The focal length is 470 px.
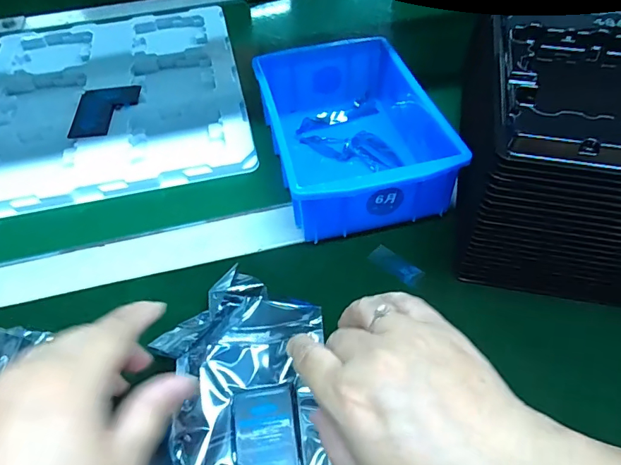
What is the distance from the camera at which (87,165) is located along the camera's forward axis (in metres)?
0.43

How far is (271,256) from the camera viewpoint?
1.225 feet

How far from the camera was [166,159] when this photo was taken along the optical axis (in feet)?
1.46

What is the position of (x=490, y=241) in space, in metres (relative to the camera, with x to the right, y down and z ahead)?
(0.119, 0.006, 0.308)

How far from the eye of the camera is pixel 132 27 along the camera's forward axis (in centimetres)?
61.2

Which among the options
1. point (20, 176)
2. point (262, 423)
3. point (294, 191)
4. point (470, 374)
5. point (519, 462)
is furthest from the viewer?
point (20, 176)

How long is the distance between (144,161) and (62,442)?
31.0 cm

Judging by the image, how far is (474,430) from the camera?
0.18 metres

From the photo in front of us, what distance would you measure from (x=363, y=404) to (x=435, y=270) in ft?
0.59

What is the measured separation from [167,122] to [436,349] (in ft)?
1.25

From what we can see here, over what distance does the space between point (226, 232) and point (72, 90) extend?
0.29 metres

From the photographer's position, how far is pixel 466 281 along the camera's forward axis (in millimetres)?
341

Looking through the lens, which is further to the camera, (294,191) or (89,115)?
(89,115)

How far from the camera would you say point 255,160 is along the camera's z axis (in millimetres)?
436

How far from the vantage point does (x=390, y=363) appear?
198mm

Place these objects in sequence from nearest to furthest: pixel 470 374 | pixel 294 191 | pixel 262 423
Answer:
pixel 470 374 → pixel 262 423 → pixel 294 191

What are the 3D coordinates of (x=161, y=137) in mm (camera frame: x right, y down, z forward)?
(-149, -95, 471)

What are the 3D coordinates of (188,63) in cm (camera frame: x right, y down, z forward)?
(-14.5, -20.2, 55.7)

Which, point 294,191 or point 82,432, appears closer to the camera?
point 82,432

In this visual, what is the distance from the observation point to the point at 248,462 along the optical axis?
26.3 cm

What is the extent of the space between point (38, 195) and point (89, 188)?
0.04 m

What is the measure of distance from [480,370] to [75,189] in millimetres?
364

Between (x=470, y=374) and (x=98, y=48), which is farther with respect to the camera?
(x=98, y=48)
